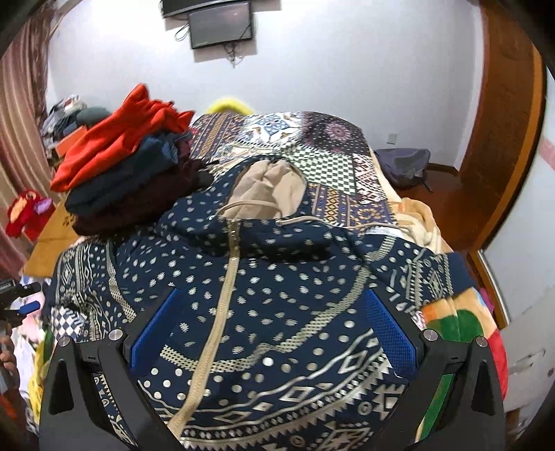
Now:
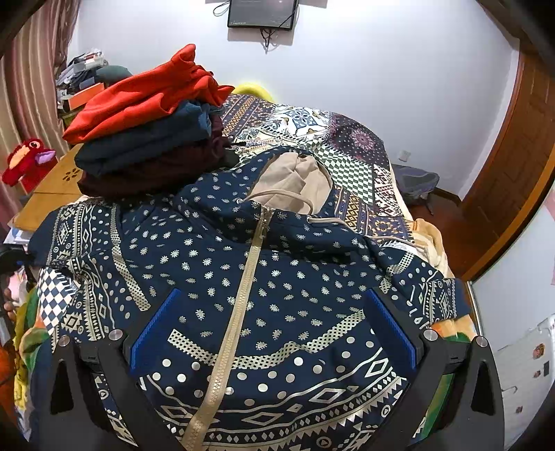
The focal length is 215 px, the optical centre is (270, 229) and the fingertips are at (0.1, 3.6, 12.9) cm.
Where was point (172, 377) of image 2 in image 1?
[159, 383]
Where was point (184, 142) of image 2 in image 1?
[155, 173]
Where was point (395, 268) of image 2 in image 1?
[374, 254]
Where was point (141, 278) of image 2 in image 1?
[133, 302]
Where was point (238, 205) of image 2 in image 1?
[208, 222]
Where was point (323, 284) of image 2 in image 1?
[302, 284]
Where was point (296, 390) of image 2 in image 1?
[264, 389]
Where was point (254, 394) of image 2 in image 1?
[228, 395]
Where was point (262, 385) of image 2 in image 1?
[236, 386]
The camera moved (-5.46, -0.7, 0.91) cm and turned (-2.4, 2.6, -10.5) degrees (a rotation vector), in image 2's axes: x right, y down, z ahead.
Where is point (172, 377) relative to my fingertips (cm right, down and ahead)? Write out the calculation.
In image 1: (159, 383)
Lens distortion: too large to triangulate
Depth by eye: about 13.8 cm
Right of the camera: about -8.4 cm
Down from the camera: about 12.7 cm
Offset = (right, down, depth) - fingertips = (-8.4, 12.7, 13.8) - (0.1, 3.6, 12.9) = (-8.5, 9.1, 0.9) cm
Between the fingers? no
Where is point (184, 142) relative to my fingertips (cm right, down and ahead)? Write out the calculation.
In image 1: (155, 173)
Lens distortion: too large to triangulate
Depth by eye: about 29.1 cm
Right of the camera: about -13.1 cm
Down from the camera: about -13.3 cm
Offset = (right, down, depth) - fingertips = (-13.1, -13.3, 29.1) - (0.1, 3.6, 12.9) = (-13.2, -16.9, 16.2) cm
Between the fingers? no
